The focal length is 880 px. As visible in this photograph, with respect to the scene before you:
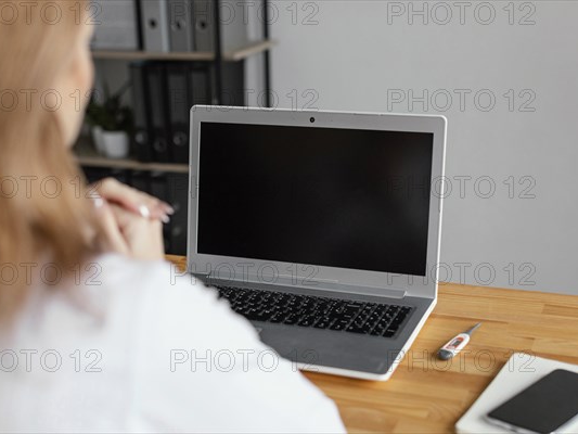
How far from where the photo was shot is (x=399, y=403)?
1153 millimetres

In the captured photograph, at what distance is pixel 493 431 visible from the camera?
106 cm

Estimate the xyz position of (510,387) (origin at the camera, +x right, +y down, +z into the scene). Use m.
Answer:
(0.29, 0.22, 1.15)

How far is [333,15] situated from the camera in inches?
112

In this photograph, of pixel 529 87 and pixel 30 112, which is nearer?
pixel 30 112

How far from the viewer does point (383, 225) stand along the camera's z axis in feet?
4.71

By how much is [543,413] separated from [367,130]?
22.0 inches

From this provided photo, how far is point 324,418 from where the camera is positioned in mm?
900

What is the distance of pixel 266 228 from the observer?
4.95 feet

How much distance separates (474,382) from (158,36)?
188 cm

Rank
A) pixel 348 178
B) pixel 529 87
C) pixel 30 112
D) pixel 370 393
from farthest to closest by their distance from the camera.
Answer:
pixel 529 87, pixel 348 178, pixel 370 393, pixel 30 112

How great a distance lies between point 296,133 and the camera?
58.1 inches

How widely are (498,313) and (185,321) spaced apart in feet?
2.70

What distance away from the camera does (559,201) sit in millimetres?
2756

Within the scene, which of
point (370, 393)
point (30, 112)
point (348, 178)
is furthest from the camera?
point (348, 178)

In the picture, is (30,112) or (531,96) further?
(531,96)

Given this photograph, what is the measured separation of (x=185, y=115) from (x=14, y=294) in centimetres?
220

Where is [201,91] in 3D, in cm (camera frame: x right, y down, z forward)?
(-28, -40, 279)

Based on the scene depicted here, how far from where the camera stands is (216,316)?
751 mm

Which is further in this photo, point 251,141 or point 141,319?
point 251,141

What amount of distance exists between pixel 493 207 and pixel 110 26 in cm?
137

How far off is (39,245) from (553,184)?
2.31 metres

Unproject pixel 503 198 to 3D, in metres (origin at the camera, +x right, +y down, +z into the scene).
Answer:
(0.69, -0.06, 2.82)
